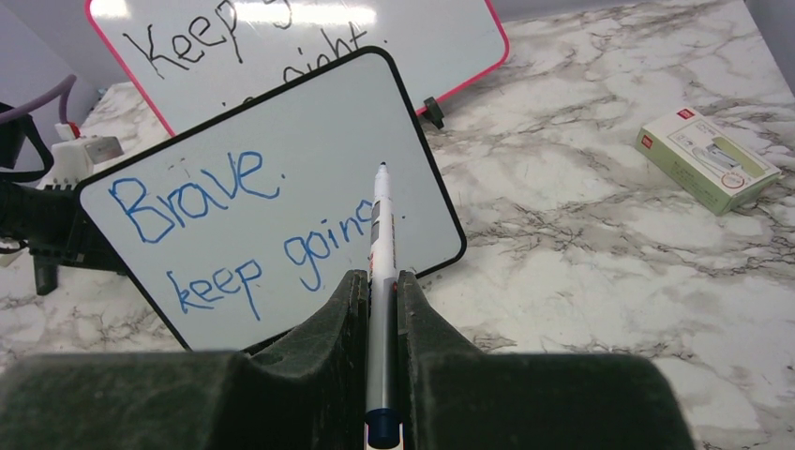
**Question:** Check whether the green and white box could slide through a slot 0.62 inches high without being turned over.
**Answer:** No.

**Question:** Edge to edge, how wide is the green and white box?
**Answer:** 2.4 inches.

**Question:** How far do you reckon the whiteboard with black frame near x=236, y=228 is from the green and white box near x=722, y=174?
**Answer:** 17.4 inches.

